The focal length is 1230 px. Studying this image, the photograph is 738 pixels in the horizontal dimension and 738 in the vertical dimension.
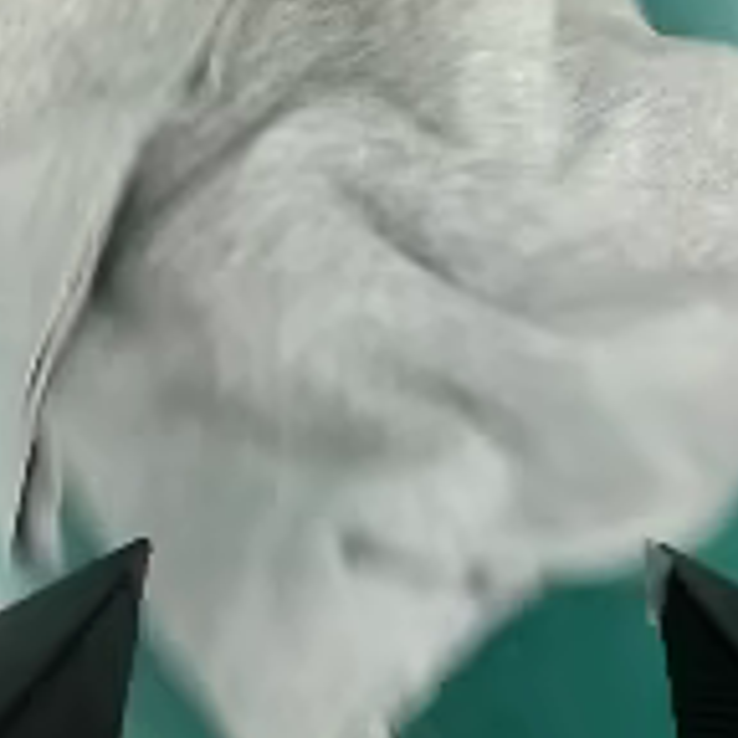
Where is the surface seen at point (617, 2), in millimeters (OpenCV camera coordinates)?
(83, -122, 408)

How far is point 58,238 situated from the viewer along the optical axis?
0.365 m

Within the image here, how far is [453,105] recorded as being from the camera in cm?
38.8

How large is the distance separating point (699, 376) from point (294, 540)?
14.9cm

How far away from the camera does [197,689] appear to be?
39.0 cm

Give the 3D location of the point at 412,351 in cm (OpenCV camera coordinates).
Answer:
(1.4, -0.6, 39.2)

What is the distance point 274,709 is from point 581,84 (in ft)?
0.743

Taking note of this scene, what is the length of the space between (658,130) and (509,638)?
0.176 m

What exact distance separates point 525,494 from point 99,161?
17.3cm

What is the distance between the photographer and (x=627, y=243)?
15.79 inches

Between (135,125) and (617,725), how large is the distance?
0.253 m

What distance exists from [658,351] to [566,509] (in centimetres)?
6.2

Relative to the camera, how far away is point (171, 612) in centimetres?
38.6

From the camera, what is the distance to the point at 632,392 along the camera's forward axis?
1.356 feet

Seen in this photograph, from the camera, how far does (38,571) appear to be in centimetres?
37.7

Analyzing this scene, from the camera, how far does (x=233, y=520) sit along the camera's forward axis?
38.8 centimetres

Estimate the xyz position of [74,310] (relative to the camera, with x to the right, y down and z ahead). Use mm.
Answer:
(-88, -18, 370)

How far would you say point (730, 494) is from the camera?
0.426 m
